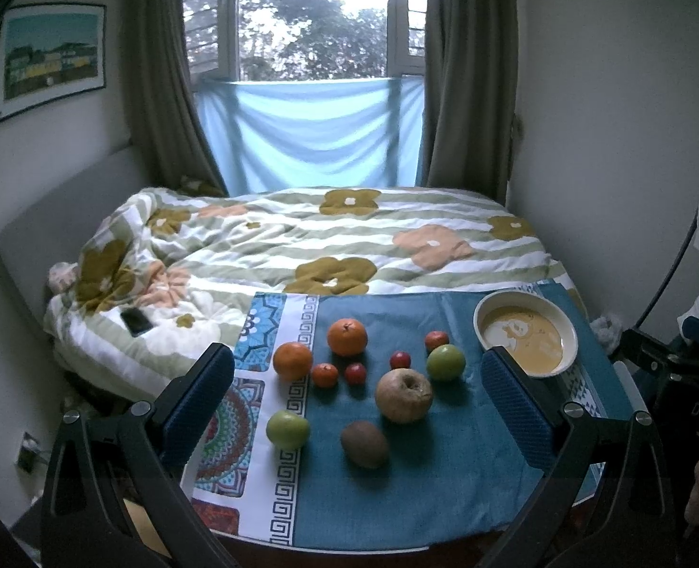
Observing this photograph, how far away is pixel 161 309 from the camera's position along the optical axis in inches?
31.13

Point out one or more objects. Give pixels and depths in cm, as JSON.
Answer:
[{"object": "apple", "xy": [403, 395], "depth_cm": 32.4}, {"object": "bed", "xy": [312, 244], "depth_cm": 106.9}, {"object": "oranges", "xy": [348, 337], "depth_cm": 42.1}, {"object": "kiwi", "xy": [365, 442], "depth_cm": 30.2}]

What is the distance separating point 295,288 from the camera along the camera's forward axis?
2.895ft

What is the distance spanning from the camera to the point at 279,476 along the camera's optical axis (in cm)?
29.3

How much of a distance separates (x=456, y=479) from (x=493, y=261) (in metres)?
0.825

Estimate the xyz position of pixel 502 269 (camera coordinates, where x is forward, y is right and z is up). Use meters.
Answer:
(0.902, 0.520, 0.043)

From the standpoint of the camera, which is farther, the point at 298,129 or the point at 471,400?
the point at 298,129

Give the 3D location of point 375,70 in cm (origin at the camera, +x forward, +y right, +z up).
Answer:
(131.4, 13.7, 118.2)

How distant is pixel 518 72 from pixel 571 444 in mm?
1769

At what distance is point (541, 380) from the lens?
0.374 metres

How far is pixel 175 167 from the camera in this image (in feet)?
4.777

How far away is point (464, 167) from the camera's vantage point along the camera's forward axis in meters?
1.474

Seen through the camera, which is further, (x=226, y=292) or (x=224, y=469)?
(x=226, y=292)

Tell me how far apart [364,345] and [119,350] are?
709mm

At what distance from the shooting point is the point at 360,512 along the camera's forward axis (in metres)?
0.258

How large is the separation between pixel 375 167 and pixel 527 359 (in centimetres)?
148.7

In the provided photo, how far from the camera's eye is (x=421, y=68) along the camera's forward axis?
4.229ft

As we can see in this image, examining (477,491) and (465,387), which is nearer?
(477,491)
